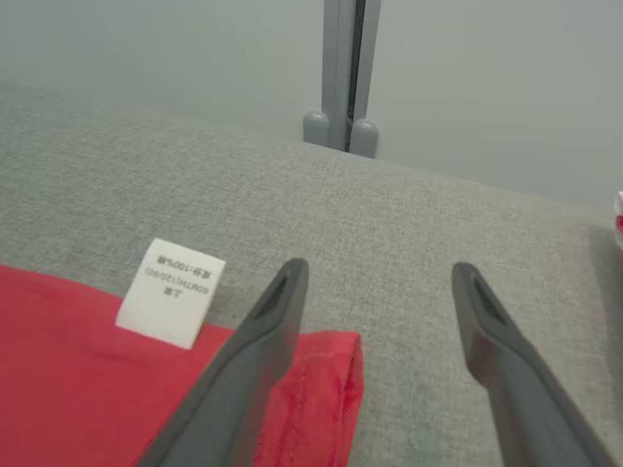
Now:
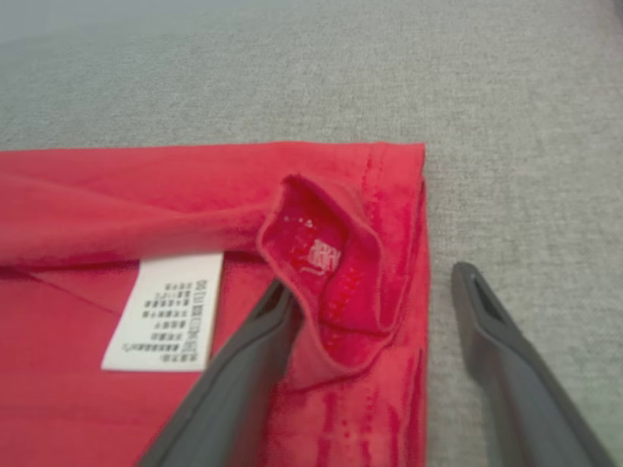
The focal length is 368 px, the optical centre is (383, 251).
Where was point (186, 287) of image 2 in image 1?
moved
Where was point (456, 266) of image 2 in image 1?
moved
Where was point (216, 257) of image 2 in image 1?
moved
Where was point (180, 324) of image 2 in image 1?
moved
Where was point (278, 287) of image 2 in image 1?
on the gripper
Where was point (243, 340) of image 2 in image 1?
on the gripper
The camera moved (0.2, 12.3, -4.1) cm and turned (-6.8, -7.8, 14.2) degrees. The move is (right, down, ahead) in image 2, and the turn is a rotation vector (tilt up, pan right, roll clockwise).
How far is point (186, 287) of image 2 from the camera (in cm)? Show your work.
Match in image 1: it moved, so can't triangulate
Estimated depth ≈ 9.9 cm
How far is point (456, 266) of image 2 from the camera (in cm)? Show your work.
Match in image 1: it moved, so can't triangulate
Estimated depth ≈ 9.7 cm
